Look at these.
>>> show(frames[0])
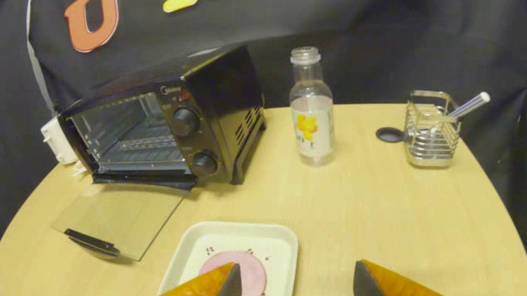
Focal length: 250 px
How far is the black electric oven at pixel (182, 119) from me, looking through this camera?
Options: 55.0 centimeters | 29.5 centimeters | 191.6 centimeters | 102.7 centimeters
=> 29.5 centimeters
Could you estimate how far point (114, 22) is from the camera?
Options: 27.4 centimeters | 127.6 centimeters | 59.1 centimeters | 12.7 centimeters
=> 59.1 centimeters
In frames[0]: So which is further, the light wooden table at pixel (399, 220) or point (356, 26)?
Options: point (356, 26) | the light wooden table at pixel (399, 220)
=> point (356, 26)
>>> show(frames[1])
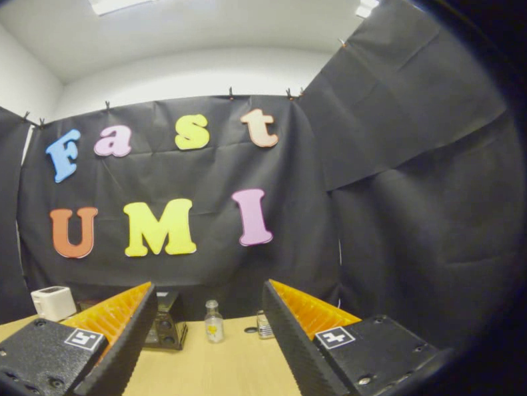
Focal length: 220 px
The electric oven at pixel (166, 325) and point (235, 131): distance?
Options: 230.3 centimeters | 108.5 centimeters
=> 108.5 centimeters
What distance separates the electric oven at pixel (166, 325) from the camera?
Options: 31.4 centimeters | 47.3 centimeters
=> 47.3 centimeters
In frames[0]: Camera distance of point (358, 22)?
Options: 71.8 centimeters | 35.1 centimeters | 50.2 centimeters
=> 50.2 centimeters
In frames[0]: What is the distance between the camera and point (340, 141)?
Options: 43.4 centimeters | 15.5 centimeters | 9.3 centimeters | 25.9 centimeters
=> 43.4 centimeters
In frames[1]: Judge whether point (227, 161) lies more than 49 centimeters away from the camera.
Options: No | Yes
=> Yes
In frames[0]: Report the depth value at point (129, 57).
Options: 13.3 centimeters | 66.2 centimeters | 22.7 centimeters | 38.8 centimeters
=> 66.2 centimeters
